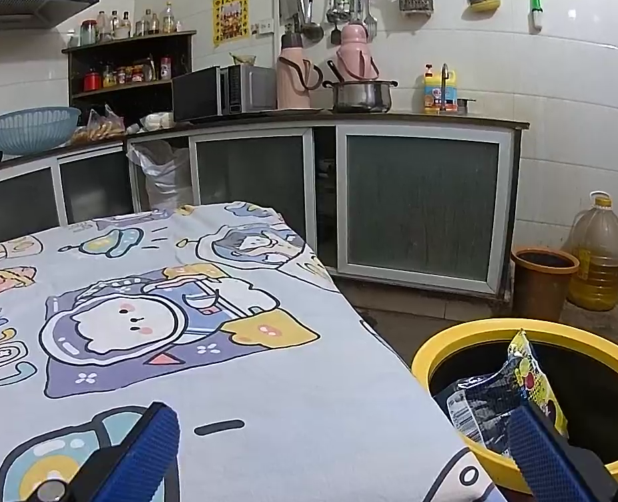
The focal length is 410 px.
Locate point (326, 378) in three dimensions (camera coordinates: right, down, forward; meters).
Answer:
(0.012, 0.093, 0.291)

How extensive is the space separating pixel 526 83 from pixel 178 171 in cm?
167.8

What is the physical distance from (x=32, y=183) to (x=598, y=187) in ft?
8.304

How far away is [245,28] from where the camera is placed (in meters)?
2.080

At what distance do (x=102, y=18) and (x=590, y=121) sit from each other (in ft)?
9.266

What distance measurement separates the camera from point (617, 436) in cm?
31.9

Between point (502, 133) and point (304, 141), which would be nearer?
point (502, 133)

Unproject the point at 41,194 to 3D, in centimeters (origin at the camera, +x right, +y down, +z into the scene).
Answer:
(-119.3, -27.5, 153.6)

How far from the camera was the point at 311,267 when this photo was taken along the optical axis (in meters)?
0.568

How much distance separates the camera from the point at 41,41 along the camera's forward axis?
1.811 meters

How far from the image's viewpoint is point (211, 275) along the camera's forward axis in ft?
1.671

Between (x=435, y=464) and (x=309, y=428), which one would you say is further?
(x=309, y=428)

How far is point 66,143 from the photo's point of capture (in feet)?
5.837

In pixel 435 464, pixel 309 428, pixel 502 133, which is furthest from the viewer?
pixel 502 133

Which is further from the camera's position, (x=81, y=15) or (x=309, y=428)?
(x=81, y=15)

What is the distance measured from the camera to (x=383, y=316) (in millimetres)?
1539

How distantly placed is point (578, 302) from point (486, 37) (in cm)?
128.0

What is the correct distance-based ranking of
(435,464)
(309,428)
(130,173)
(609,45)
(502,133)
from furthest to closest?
(130,173) → (609,45) → (502,133) → (309,428) → (435,464)

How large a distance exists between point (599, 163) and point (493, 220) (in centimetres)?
78.5

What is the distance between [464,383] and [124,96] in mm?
2678

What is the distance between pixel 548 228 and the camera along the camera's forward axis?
170.1 centimetres

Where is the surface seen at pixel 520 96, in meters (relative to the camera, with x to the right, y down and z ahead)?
(0.937, -0.728, 1.597)

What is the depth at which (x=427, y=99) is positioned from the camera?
5.671 ft
